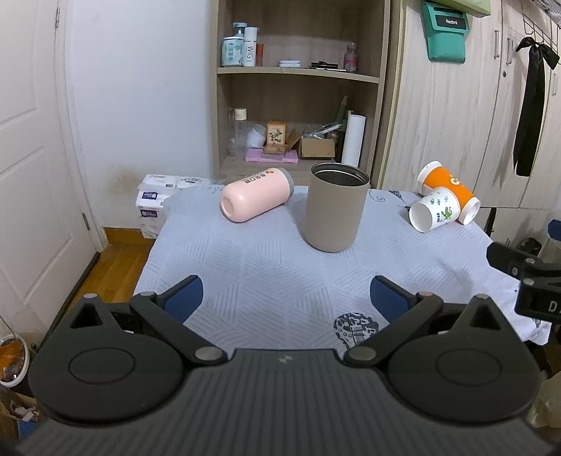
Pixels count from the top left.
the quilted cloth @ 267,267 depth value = 311 millimetres
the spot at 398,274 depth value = 310 millimetres
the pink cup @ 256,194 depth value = 374 millimetres
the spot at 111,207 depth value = 1208 millimetres
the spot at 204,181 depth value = 972 millimetres
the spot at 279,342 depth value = 223 millimetres
